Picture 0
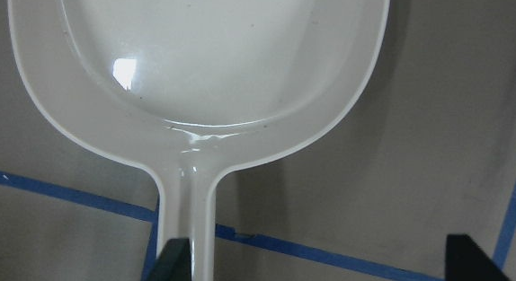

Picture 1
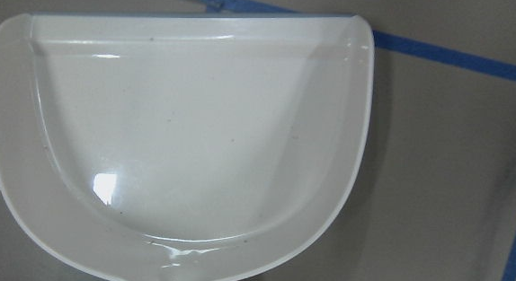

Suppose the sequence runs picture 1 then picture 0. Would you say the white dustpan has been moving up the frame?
yes
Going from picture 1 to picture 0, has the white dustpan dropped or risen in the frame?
risen
